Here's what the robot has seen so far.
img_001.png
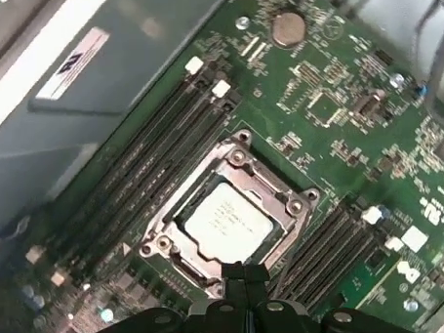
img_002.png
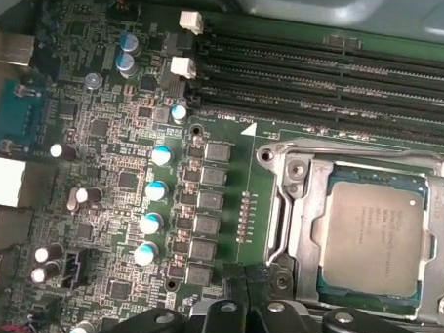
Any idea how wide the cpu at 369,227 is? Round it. 4 cm
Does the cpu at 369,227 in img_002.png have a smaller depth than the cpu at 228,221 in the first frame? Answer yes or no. yes
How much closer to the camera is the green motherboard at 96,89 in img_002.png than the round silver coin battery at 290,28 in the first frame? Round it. 6 cm
